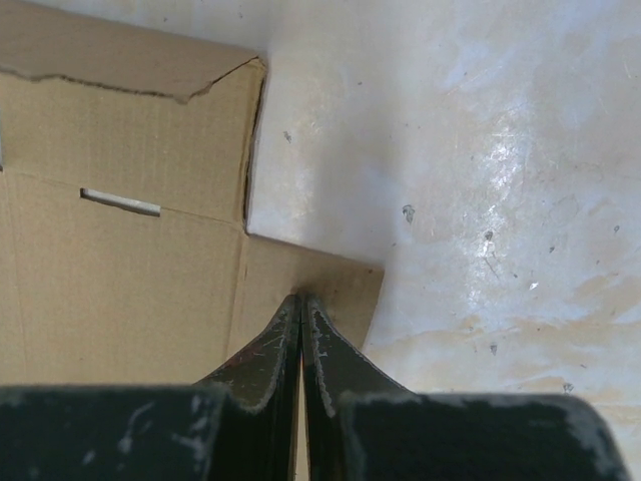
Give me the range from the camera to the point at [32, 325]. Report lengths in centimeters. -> 17.5 centimeters
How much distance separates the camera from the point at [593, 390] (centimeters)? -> 14.8 centimeters
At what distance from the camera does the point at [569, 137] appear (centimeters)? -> 12.2 centimeters
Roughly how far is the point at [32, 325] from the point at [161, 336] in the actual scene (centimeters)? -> 5.8 centimeters
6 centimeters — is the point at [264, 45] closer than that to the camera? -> no
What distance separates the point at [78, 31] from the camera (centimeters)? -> 12.4 centimeters
